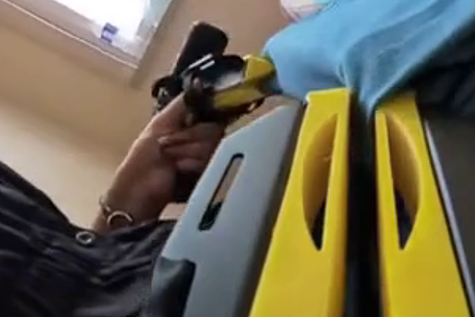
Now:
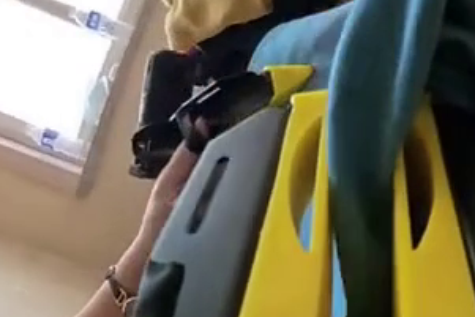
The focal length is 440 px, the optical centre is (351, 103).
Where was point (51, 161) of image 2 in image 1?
[107, 55]
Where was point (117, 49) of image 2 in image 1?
out of view
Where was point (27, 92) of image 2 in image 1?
out of view
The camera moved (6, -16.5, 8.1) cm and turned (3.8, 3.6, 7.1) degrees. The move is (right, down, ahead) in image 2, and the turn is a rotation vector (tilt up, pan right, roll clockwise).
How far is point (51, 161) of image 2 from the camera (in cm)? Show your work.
Same point in image 1: (107, 55)
Lens distortion: too large to triangulate
Depth ≈ 128.2 cm
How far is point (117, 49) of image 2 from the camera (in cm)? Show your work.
Same point in image 1: out of view, so can't triangulate
Depth ≈ 141.8 cm
